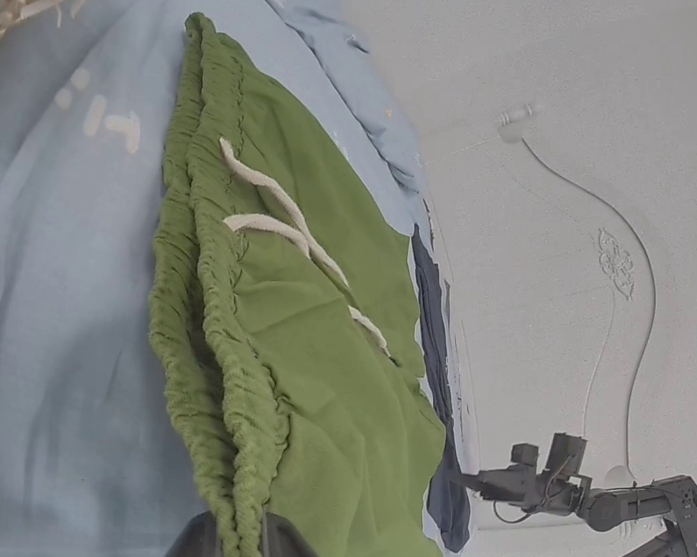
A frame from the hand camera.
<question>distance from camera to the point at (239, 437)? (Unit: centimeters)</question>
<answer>Approximately 9.1 cm.</answer>
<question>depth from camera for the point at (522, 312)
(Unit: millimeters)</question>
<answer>About 1042 mm from the camera.</answer>
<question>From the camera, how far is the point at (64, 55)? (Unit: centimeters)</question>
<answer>Somewhere near 11.9 cm.</answer>
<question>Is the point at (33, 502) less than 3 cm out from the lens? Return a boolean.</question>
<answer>False</answer>
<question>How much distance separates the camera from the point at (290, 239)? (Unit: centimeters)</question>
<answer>Estimated at 19.3 cm.</answer>
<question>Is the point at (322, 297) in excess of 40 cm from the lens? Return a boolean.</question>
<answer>False</answer>
